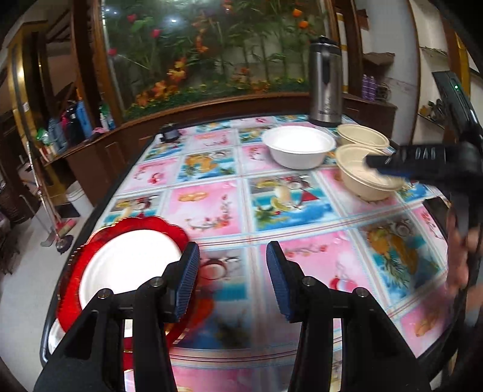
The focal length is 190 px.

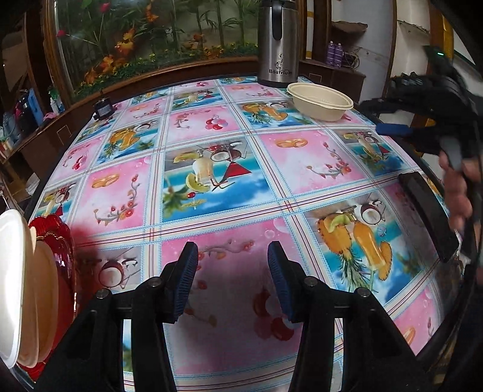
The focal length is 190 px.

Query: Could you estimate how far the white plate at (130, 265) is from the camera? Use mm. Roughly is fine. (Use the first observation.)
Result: 189 mm from the camera.
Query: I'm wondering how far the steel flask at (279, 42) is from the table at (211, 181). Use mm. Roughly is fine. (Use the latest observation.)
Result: About 447 mm apart.
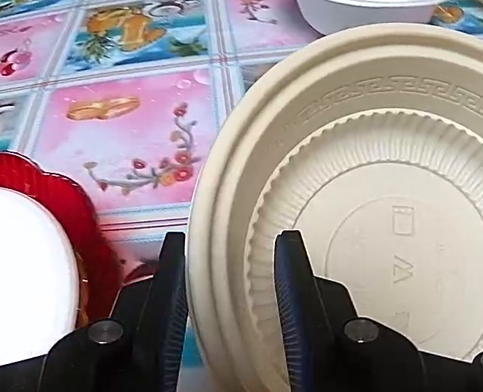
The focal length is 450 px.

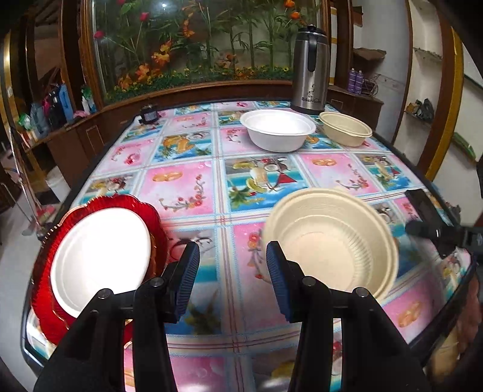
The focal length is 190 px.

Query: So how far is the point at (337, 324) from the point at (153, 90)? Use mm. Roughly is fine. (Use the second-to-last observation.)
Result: The distance is about 267 mm.
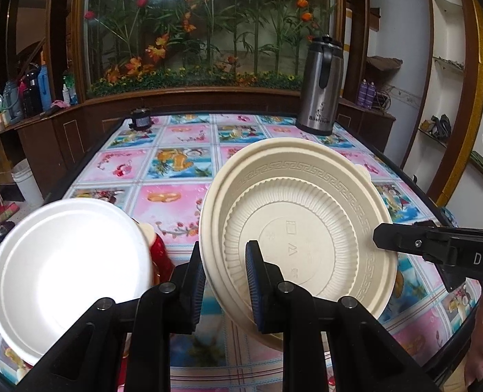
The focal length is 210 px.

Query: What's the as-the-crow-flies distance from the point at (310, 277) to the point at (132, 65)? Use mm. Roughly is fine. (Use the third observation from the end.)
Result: I'd say 290 mm.
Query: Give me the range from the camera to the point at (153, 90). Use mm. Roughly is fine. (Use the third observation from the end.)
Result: 320 mm from the camera.
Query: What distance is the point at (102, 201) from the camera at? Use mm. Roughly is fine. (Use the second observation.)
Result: 210 mm.
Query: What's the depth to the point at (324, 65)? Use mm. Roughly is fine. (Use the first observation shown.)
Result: The camera is 376 mm from the point at (324, 65).
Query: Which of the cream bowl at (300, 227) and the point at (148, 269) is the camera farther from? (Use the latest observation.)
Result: The cream bowl at (300, 227) lies farther out.
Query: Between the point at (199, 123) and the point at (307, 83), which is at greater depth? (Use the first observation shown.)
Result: The point at (307, 83) is the farther one.
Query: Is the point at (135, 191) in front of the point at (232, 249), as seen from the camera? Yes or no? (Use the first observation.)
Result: no
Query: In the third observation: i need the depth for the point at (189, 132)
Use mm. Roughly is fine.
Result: The camera is 289 mm from the point at (189, 132).
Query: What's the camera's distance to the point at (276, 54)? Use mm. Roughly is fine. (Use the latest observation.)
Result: Depth: 1221 mm.
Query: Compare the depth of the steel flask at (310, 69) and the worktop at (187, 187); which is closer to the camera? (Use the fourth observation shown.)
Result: Looks like the worktop.
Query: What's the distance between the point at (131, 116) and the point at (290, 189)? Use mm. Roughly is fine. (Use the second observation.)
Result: Looks like 425 mm.
